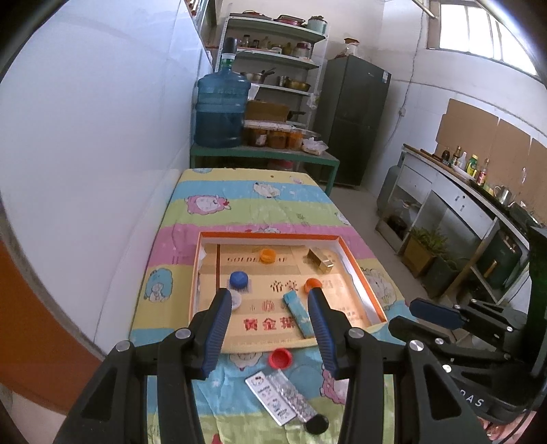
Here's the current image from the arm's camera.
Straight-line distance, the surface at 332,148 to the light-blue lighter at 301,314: 202 cm.
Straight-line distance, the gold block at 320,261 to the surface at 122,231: 35 cm.
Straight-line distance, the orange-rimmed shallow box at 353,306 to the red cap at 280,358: 17 cm.
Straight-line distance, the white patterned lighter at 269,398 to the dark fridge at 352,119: 224 cm.
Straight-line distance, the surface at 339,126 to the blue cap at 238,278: 201 cm.
